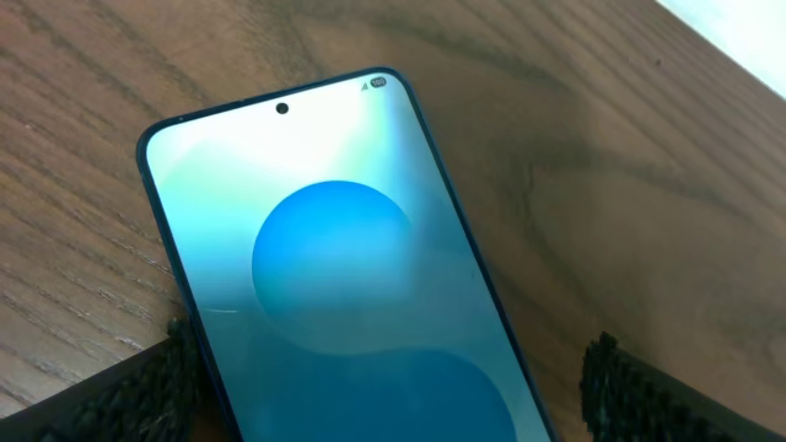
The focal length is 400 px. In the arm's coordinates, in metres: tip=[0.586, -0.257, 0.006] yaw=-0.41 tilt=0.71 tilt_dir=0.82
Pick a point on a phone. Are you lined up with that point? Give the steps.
Phone: at (357, 270)
Going straight down, the gripper lands at: (380, 356)
Gap right in the image: about -0.008 m
Gap up in the image: about 0.023 m
Image right, in the arm's axes = (cos(yaw), sin(yaw)) = (cos(-0.41), sin(-0.41)) = (0.917, -0.399)
Image up, in the arm's axes = (-sin(yaw), cos(yaw)) = (0.399, 0.917)
Move = gap right * image right + gap up * image up = -0.008 * (0.917, -0.399) + 0.023 * (0.399, 0.917) = (0.002, 0.024) m
New position = tip + move = (0.586, -0.257) + (0.002, 0.024) = (0.588, -0.233) m
Length of the move = sqrt(0.002^2 + 0.024^2) = 0.024 m
Lined up (within 0.02 m)? 0.024 >= 0.02, so no
